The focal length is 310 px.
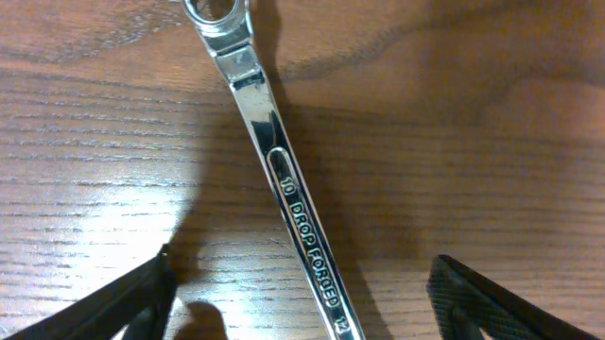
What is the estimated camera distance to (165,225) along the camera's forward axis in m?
0.095

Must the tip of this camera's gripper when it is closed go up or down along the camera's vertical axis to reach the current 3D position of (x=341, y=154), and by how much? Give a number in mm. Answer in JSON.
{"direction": "up", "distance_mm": 39}

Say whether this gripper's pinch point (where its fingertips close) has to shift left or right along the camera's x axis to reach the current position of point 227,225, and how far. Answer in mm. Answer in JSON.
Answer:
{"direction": "left", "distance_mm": 22}

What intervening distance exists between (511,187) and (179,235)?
0.106 metres

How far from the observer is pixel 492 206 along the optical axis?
98mm

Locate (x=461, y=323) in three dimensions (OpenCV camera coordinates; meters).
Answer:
(0.041, 0.039, 0.076)

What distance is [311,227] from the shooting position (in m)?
0.089

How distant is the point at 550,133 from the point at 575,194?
2.2 centimetres

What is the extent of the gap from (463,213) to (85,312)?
0.104 metres

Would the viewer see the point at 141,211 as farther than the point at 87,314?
Yes

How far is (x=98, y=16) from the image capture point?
3.31 inches

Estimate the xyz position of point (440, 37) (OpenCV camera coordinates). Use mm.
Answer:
(41, -38, 89)

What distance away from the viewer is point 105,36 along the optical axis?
0.085 metres

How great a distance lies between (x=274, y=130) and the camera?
0.085 metres

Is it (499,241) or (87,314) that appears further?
(499,241)

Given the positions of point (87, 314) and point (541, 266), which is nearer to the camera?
point (87, 314)

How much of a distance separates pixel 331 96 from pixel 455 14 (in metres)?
0.043

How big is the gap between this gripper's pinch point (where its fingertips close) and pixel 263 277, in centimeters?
1.2

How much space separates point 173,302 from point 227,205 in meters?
0.038

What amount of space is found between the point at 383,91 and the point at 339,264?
5.6 cm

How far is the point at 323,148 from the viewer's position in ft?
0.304

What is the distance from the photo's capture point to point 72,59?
0.086 m

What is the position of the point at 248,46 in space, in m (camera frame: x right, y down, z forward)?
(-0.014, -0.033, 0.082)

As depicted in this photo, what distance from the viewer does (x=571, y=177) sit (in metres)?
0.097

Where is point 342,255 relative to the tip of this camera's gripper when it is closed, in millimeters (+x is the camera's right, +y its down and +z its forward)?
(14, -7, 4)
